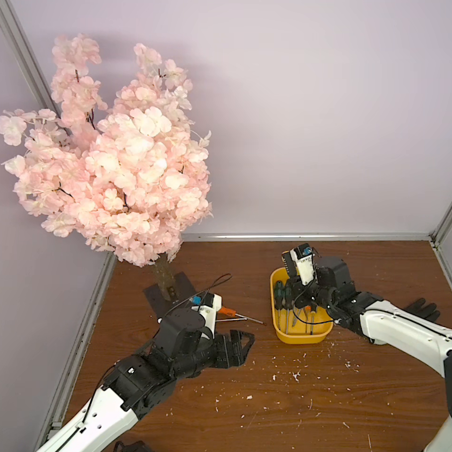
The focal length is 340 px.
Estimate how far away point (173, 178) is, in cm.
60.9
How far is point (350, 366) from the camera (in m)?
0.926
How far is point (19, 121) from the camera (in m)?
0.522
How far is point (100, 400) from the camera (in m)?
0.484
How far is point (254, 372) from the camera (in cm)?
91.7
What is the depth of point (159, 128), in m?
0.524
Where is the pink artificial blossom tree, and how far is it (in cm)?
(125, 175), 59.1 cm
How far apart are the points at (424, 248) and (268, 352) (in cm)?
69.7
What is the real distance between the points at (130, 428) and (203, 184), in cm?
46.6
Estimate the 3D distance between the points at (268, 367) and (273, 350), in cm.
5.4
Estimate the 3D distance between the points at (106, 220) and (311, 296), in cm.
45.2
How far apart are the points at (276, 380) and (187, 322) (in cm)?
44.4
